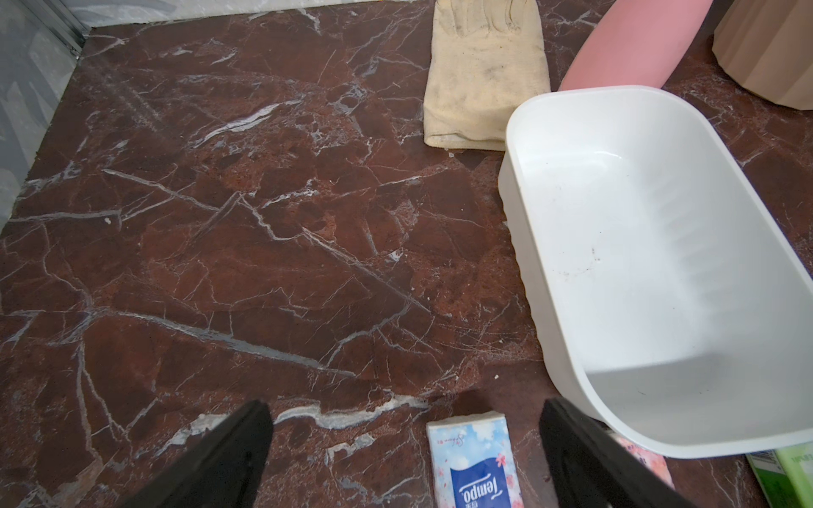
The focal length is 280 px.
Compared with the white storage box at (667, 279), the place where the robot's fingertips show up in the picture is lower.
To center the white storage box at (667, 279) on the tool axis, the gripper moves 22.5 cm to the right and 4.0 cm down.
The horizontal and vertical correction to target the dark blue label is 4.5 cm to the right and 10.6 cm down.
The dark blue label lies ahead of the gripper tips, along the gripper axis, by 3.2 cm.
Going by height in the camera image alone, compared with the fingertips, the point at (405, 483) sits lower.
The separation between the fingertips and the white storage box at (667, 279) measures 27.1 cm.
